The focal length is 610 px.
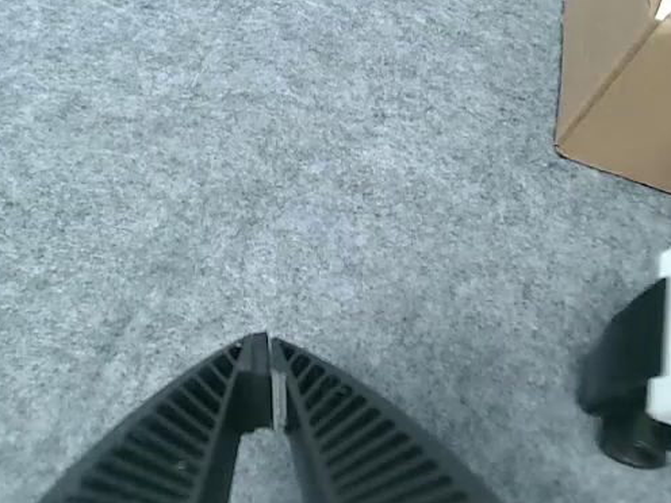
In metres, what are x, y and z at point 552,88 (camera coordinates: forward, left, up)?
(0.268, -0.093, 0.070)

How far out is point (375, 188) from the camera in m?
0.221

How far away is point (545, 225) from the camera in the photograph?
230mm

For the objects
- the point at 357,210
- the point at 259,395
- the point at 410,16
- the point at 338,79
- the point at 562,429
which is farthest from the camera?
the point at 410,16

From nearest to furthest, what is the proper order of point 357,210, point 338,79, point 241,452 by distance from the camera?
point 241,452 → point 357,210 → point 338,79

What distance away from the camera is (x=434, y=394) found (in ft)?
0.619

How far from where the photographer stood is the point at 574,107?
0.779 feet

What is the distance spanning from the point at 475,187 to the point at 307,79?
77 millimetres

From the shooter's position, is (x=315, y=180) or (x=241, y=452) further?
(x=315, y=180)

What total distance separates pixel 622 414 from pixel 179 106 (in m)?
0.174

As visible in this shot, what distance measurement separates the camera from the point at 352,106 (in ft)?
0.781

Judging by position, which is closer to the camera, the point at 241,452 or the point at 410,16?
the point at 241,452

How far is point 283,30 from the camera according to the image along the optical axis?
249 millimetres

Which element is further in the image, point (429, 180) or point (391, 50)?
point (391, 50)

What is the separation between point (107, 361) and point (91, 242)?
1.55 inches

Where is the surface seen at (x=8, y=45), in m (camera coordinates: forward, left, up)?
(0.217, 0.119, 0.075)

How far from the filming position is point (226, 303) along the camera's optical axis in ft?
0.615

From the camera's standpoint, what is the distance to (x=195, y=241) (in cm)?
19.6

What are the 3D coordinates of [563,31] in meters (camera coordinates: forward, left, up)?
(0.282, -0.103, 0.100)

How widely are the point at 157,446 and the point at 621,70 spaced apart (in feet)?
0.638

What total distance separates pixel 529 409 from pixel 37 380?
0.145 meters

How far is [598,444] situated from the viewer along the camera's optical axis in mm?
193
